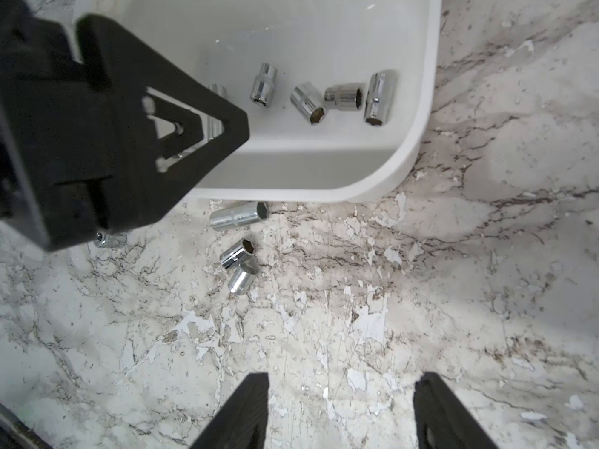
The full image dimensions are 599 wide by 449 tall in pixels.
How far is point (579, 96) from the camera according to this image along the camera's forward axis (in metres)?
0.148

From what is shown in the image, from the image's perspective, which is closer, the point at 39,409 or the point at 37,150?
the point at 37,150

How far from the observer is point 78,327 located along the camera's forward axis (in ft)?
1.129

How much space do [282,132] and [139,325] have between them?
22.2 centimetres

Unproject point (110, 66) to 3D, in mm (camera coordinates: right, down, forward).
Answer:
(-62, -49, 105)

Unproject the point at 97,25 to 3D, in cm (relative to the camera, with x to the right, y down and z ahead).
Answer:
(-6.6, -6.1, 10.4)

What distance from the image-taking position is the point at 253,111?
0.840ft

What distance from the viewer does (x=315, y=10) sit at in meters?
0.228

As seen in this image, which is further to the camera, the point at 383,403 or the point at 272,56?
the point at 272,56

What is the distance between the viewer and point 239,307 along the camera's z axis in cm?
24.4

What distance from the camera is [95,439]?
1.020 feet

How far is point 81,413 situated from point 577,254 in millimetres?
453

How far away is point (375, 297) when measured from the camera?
192 mm

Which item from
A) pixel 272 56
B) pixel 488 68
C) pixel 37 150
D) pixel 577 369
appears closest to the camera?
pixel 37 150

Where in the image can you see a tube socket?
(239, 214)

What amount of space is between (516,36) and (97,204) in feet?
0.777

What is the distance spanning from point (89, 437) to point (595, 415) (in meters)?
0.424

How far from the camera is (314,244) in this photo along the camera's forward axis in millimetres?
218
